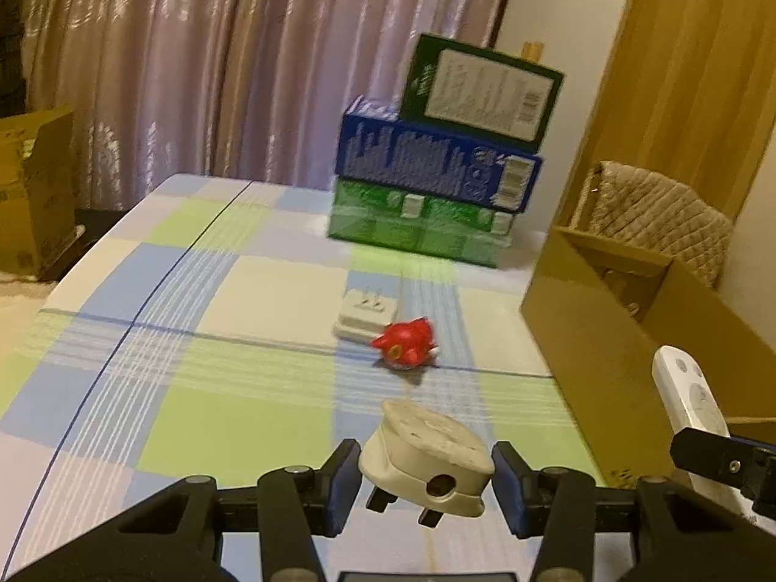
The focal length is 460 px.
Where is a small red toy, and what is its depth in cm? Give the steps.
Location: (406, 346)
Edge pixels: (399, 322), (409, 369)
Apparent size = sqrt((409 - 399)^2 + (369 - 322)^2) = 48 px
Actual size: about 4.8 cm
Distance from the camera = focal length * actual size / apparent size = 460 * 4.8 / 48 = 46.0 cm
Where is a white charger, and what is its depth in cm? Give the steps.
Location: (363, 319)
Edge pixels: (339, 309), (390, 324)
Apparent size = sqrt((390 - 339)^2 + (324 - 309)^2) = 53 px
Actual size: about 5.5 cm
Distance from the camera = focal length * actual size / apparent size = 460 * 5.5 / 53 = 47.7 cm
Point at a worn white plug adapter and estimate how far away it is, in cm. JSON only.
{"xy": [427, 462], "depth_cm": 13.3}
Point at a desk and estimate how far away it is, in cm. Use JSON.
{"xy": [208, 416], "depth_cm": 33.7}
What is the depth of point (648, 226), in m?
0.849
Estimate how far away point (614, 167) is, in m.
0.778
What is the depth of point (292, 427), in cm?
35.4
